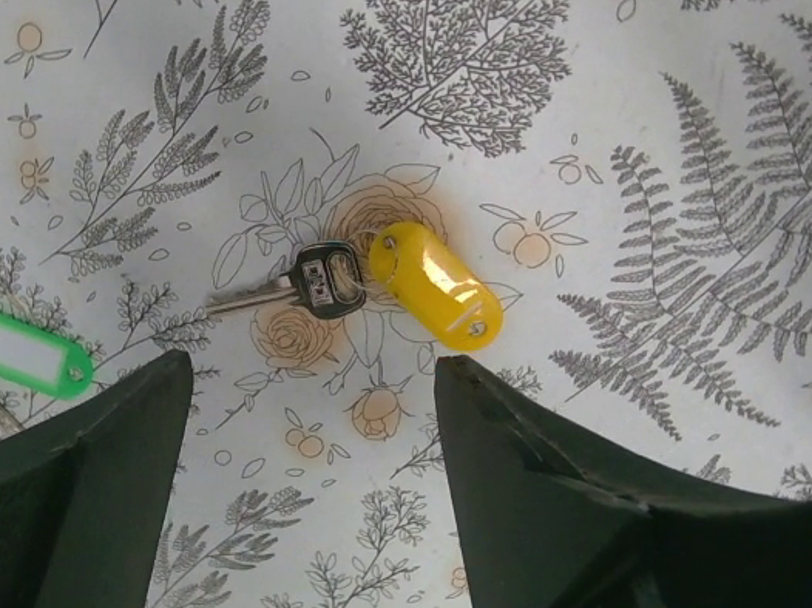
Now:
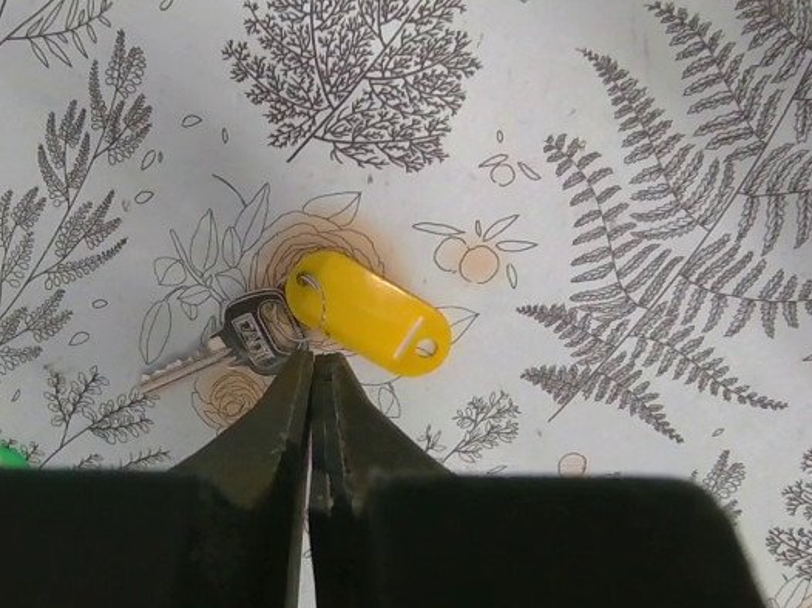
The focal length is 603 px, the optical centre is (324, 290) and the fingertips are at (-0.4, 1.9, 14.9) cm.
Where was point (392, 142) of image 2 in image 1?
[477, 127]
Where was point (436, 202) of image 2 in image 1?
[505, 188]
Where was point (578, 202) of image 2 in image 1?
[631, 210]
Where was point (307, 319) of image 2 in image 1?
[378, 277]
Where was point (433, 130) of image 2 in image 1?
[515, 123]
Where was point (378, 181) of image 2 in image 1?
[458, 160]
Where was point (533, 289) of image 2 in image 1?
[576, 280]
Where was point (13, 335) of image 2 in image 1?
[99, 241]
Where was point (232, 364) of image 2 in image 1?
[293, 303]
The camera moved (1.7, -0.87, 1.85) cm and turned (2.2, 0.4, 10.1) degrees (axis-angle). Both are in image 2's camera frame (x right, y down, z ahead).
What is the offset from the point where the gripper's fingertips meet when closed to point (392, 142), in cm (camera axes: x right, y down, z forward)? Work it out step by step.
Same point in image 1: (477, 127)
Lens distortion: small
Without the rotation = (477, 127) rotated by (-2.2, -0.4, -10.1) degrees = (442, 128)
Shift in x = 442 - 392 = 50 px
Pixels from centre = 442 - 324 = 118 px
Depth = (focal length * move right - pixels from centre * move ahead) / shift = (603 * 1.7 - 118 * 1.85) / 50 = (1025.1 - 218.3) / 50 = 806.8 / 50 = 16.1 cm
Right of the camera = (x - centre x) * depth / focal length = (392 - 324) * 16.1 / 603 = 1.8 cm
Down from the camera = (y - centre y) * depth / focal length = (142 - 290) * 16.1 / 603 = -4.0 cm
Offset = (right, down, depth) - fingertips = (1.8, -4.0, 16.1) - (-0.4, 1.9, 14.9) = (2.2, -5.9, 1.2) cm
Is that point where the fingertips would close? no
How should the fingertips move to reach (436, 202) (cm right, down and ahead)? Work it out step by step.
Same point in image 1: (505, 188)
Lens distortion: small
Without the rotation = (505, 188) rotated by (-2.2, -0.4, -10.1) degrees = (481, 182)
Shift in x = 481 - 436 = 45 px
Pixels from centre = 481 - 324 = 157 px
Depth = (focal length * move right - pixels from centre * move ahead) / shift = (603 * 1.7 - 157 * 1.85) / 45 = (1025.1 - 290.45) / 45 = 734.65 / 45 = 16.3 cm
Right of the camera = (x - centre x) * depth / focal length = (436 - 324) * 16.3 / 603 = 3.0 cm
Down from the camera = (y - centre y) * depth / focal length = (202 - 290) * 16.3 / 603 = -2.4 cm
Offset = (right, down, depth) - fingertips = (3.0, -2.4, 16.3) - (-0.4, 1.9, 14.9) = (3.4, -4.3, 1.4) cm
Is that point where the fingertips would close? no
